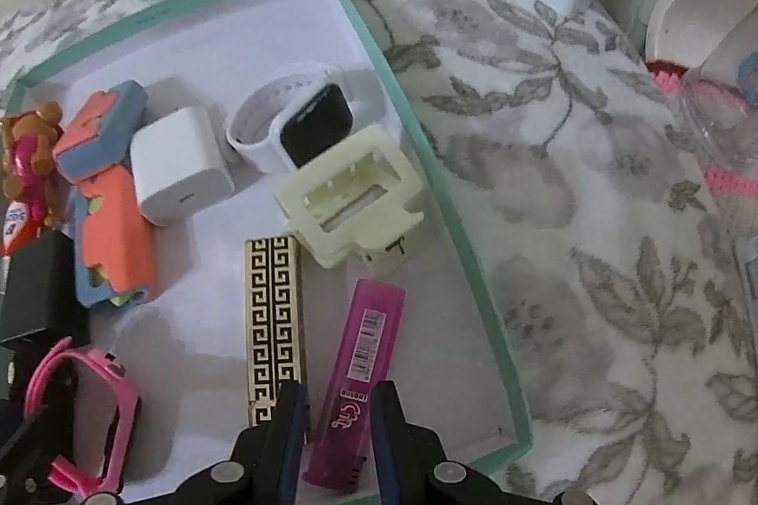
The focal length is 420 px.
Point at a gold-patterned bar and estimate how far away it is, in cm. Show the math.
Location: (275, 321)
Endpoints: (245, 331), (303, 329)
Size in pixels = √((303 - 245)² + (331 - 329)²) = 58 px
Actual size ≈ 2.2 cm
Depth = focal length · actual size / size in pixels = 420 · 2.2 / 58 = 15.9 cm
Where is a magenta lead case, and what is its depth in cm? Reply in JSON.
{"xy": [356, 383], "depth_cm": 14.8}
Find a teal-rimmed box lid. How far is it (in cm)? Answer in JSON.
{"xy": [469, 273], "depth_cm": 14.7}
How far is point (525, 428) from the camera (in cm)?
12.4
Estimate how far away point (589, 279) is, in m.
0.16
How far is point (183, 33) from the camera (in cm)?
23.3
